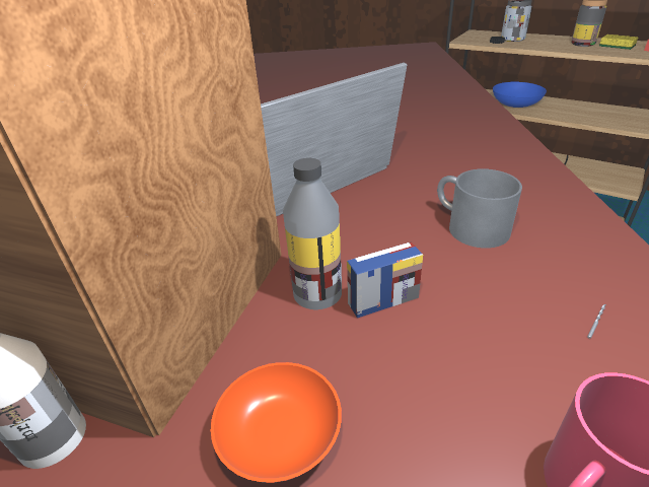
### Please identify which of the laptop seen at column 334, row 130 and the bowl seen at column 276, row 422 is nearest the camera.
The bowl

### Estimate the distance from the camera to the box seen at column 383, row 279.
Approximately 522 mm

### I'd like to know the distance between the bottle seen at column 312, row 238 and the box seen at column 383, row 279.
Approximately 100 mm

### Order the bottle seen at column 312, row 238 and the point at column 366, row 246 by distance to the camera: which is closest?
The bottle seen at column 312, row 238

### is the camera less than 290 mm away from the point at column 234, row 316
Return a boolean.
False

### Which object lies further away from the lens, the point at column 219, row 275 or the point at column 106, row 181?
The point at column 219, row 275

